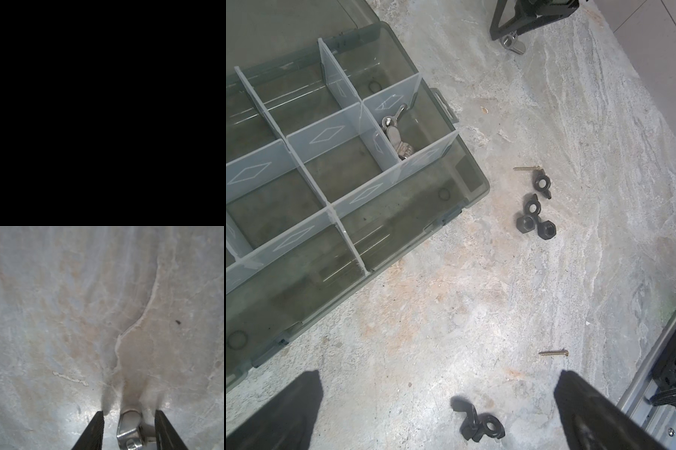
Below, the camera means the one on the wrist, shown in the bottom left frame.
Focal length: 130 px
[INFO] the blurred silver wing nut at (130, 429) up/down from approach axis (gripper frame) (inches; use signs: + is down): 0.3
